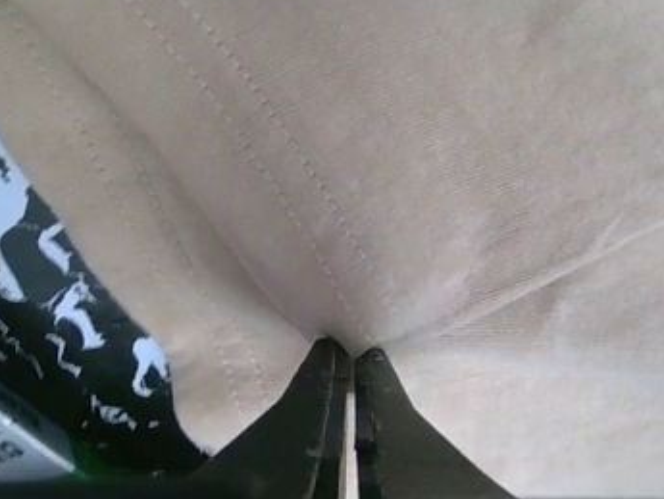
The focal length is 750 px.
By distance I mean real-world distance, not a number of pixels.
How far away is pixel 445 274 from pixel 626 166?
0.123 feet

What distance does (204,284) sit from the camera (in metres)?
0.150

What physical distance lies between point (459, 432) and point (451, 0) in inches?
2.53

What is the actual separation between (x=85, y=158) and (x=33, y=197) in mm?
19

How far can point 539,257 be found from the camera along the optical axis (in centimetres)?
13.8

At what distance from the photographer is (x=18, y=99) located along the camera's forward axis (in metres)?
0.130

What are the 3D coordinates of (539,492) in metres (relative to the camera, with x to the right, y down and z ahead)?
(0.021, 0.025, 0.076)

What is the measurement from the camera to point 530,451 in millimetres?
176

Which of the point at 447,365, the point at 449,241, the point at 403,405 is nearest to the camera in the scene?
the point at 403,405

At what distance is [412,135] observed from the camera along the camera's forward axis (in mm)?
127

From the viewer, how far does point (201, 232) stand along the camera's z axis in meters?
0.143

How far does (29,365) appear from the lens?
0.580 feet

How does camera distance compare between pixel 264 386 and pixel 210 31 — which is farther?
pixel 264 386

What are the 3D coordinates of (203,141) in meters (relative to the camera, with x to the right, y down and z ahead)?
(-0.022, -0.019, 0.131)

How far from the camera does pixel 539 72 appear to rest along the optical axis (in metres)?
0.119

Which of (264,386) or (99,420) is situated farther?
(99,420)

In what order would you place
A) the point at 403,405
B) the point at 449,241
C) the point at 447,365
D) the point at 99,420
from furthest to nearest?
the point at 99,420 → the point at 447,365 → the point at 449,241 → the point at 403,405

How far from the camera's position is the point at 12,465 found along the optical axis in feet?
0.581

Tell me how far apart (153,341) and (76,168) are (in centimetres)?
4.8

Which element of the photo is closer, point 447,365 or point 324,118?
point 324,118

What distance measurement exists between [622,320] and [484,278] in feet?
0.101

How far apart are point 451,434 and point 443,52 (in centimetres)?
6.0

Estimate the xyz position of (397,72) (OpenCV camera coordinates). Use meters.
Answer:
(0.011, -0.029, 0.121)
